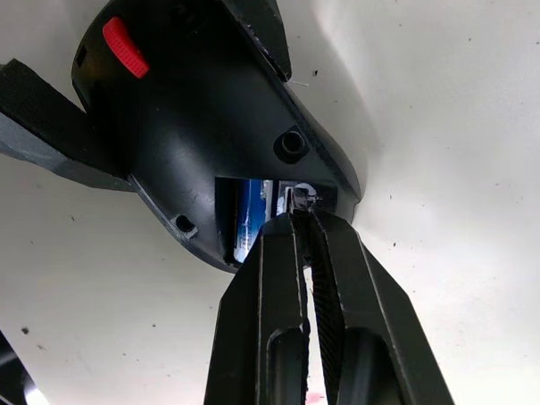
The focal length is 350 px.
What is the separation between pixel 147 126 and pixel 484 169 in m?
0.115

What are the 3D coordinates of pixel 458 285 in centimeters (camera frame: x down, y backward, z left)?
(3.2, -13.5, -7.3)

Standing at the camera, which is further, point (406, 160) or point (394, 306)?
point (406, 160)

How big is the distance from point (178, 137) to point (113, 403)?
15.0 centimetres

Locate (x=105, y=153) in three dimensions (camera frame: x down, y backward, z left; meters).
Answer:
(-0.015, -0.110, 0.052)

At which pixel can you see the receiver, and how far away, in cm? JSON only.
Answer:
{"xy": [298, 196], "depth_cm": 11.2}

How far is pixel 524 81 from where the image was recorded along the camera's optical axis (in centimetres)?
11.5

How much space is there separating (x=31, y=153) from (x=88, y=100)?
0.031 metres

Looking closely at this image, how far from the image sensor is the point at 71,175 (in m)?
0.102

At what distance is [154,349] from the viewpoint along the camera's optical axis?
16.4cm

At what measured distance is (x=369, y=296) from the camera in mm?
65

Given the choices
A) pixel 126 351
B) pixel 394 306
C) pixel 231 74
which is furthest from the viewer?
pixel 126 351

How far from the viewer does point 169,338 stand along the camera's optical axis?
16.1cm

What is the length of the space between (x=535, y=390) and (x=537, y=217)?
0.248ft

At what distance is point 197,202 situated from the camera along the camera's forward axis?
111mm

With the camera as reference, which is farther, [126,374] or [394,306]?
[126,374]

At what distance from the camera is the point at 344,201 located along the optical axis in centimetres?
11.1

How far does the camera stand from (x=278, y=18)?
0.303 feet
